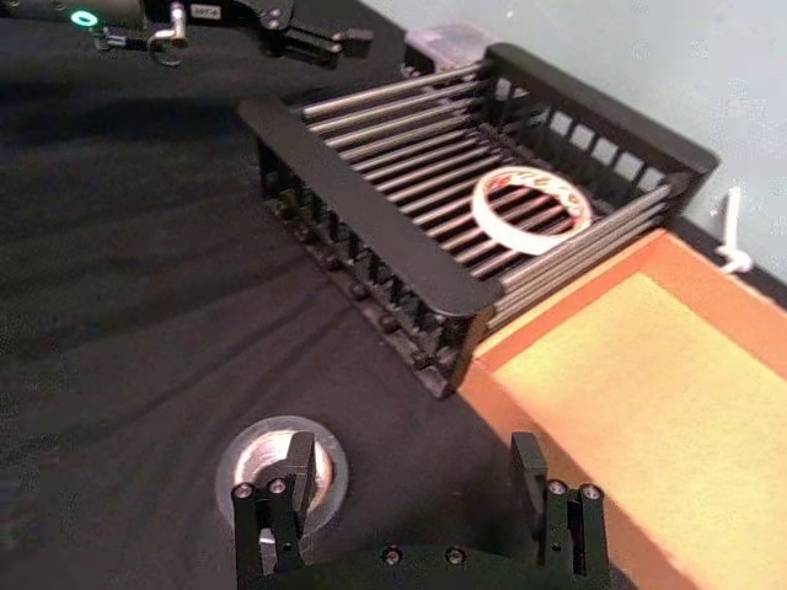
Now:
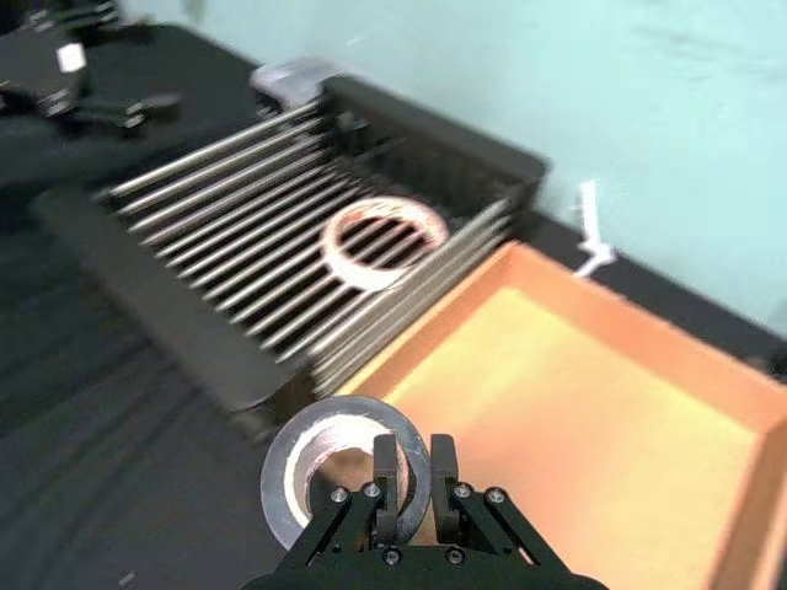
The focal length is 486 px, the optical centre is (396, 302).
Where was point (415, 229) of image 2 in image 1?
[558, 202]
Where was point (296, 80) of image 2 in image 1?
[448, 44]
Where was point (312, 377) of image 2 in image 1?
[494, 308]
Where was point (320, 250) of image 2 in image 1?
[470, 204]
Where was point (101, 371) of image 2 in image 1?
[262, 276]
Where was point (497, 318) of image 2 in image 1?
[631, 299]
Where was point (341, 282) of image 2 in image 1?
[488, 237]
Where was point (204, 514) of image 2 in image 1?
[358, 416]
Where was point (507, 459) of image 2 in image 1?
[638, 426]
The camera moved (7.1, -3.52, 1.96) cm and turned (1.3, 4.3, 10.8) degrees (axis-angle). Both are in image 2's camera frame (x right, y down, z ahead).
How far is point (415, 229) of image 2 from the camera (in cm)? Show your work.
Match in image 1: (558, 202)
Lens distortion: small
With the camera's turn undone = (558, 202) rotated by (-1.3, -4.3, -10.8) degrees = (498, 191)
Parallax in x = 498 − 415 = 83 px
Pixels from centre = 498 − 396 = 102 px
Depth = (focal length × move right − pixels from centre × move ahead) ÷ parallax = (486 × 7.1 − 102 × 1.96) ÷ 83 = (3450.6 − 199.92) ÷ 83 = 3250.68 ÷ 83 = 39.2 cm
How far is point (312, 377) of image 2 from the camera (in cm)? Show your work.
Match in image 1: (494, 308)
Lens distortion: small
With the camera's turn undone = (494, 308) rotated by (-1.3, -4.3, -10.8) degrees = (457, 304)
Parallax in x = 457 − 312 = 145 px
Pixels from centre = 457 − 396 = 61 px
Depth = (focal length × move right − pixels from centre × move ahead) ÷ parallax = (486 × 7.1 − 61 × 1.96) ÷ 145 = (3450.6 − 119.56) ÷ 145 = 3331.04 ÷ 145 = 23.0 cm
